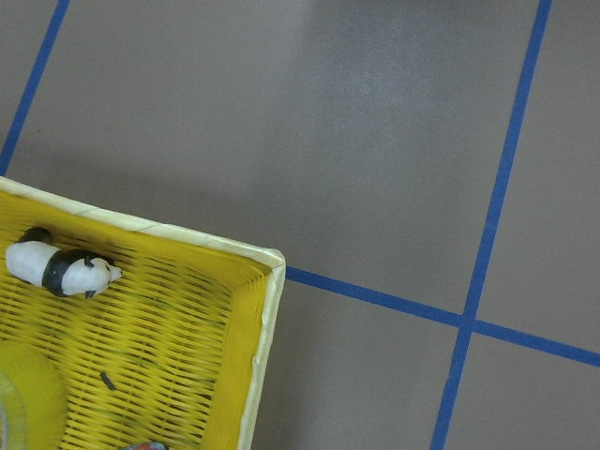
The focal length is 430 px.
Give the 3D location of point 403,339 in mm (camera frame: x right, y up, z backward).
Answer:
(81, -91, -340)

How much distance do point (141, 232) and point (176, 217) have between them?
2.93 inches

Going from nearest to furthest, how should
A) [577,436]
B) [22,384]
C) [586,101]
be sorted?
[22,384], [577,436], [586,101]

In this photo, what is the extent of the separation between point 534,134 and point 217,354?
31.1 centimetres

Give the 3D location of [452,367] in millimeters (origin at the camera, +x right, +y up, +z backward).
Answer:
(118, -112, -336)

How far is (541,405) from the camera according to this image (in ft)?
1.086

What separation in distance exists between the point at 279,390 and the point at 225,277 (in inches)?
3.95

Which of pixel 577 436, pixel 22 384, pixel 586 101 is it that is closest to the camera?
pixel 22 384

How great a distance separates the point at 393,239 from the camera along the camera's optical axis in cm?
34.9

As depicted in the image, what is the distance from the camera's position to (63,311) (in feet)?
1.122

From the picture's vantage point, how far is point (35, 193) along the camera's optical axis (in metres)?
0.283

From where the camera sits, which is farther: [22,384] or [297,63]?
[297,63]

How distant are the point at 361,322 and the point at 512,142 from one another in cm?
19.3

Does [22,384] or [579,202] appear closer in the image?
[22,384]

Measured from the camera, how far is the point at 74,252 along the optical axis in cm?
31.9

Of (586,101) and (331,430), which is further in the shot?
(586,101)

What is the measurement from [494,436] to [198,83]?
36.9cm

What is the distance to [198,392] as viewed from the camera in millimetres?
328

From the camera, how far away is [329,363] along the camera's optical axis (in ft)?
1.110

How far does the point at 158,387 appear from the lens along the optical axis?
0.330m

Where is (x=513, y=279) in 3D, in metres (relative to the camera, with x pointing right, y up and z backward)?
(0.169, -0.045, -0.343)

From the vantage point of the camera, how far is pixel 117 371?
335 millimetres

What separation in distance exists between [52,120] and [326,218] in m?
0.248
